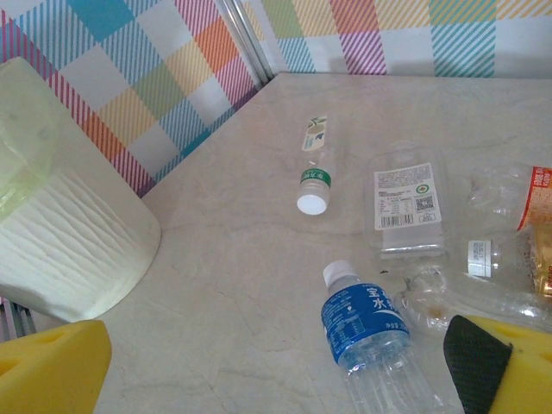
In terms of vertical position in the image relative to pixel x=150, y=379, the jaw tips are further up.
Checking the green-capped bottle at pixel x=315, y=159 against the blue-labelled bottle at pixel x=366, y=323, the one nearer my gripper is the blue-labelled bottle.
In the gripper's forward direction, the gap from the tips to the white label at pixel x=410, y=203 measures 23.7 centimetres.
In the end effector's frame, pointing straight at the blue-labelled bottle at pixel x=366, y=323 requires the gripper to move down.
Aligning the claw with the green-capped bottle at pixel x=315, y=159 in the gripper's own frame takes 5.4 centimetres right and 6.8 centimetres down.
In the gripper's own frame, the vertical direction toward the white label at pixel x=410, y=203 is down.
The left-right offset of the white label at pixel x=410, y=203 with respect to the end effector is 13.5 centimetres right.
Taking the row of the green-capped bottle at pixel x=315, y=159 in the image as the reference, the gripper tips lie below it.
